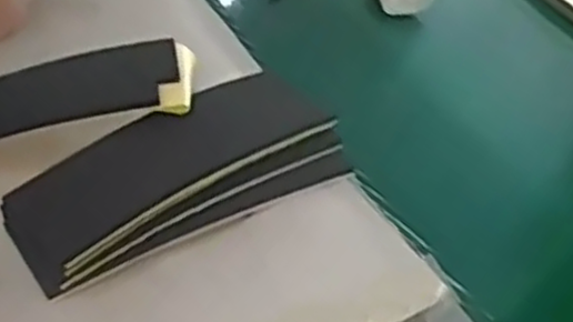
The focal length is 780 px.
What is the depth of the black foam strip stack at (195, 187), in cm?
67.7
